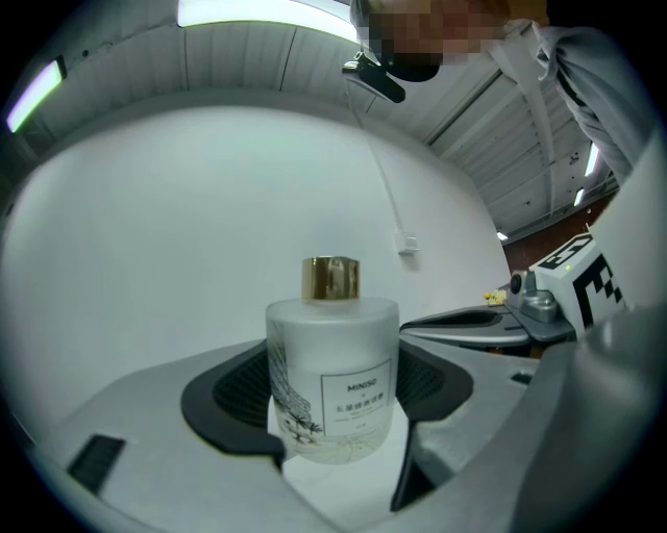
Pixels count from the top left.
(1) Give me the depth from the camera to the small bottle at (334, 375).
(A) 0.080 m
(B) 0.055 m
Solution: (B)
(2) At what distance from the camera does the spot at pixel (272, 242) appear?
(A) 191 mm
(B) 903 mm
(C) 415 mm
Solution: (C)
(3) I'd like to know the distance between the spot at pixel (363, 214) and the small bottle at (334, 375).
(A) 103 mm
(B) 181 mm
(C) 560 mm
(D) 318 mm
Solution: (C)
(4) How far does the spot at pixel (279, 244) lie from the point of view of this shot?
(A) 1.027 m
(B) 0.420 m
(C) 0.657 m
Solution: (B)
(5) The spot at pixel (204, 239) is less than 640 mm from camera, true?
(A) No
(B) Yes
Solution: (B)
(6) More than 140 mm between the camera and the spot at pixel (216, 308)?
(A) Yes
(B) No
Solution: (A)
